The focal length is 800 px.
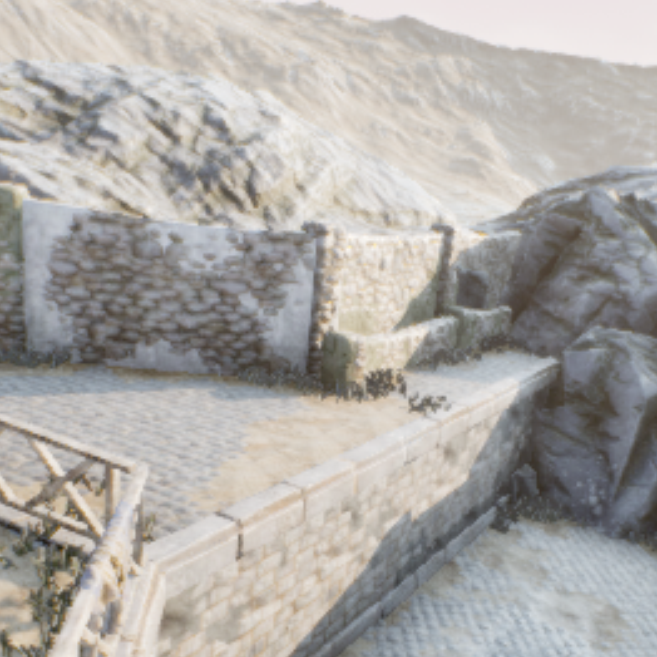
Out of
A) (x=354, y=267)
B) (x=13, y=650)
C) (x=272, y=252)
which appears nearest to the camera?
(x=13, y=650)

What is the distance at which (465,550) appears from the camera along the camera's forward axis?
673 inches

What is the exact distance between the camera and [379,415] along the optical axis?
15.3 metres

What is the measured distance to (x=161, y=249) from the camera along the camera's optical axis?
54.2 feet

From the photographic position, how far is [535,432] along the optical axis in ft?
68.1

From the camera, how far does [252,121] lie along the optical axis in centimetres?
2768

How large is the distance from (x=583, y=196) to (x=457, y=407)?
1145 centimetres

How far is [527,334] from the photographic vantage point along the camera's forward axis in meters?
23.7

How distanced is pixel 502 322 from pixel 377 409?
32.6 feet

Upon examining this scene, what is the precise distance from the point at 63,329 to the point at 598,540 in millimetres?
12734

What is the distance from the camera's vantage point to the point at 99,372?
16302 mm

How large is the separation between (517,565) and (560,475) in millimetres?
3835

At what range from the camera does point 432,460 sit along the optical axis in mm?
14926

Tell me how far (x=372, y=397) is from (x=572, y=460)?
648cm

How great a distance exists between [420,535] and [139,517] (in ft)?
26.6

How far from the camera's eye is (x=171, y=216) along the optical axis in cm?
2179

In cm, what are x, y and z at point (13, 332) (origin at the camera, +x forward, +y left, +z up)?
(1653, 603, -22)

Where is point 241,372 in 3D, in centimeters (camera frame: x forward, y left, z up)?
(1696, 172, -101)

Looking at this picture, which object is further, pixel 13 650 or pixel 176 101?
pixel 176 101

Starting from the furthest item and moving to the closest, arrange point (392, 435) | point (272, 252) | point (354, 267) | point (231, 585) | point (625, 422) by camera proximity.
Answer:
point (625, 422) → point (354, 267) → point (272, 252) → point (392, 435) → point (231, 585)

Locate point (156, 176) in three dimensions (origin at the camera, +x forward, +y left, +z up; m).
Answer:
(23.23, 4.48, 3.86)

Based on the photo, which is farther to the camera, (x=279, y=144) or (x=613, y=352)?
(x=279, y=144)

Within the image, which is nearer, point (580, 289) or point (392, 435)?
point (392, 435)
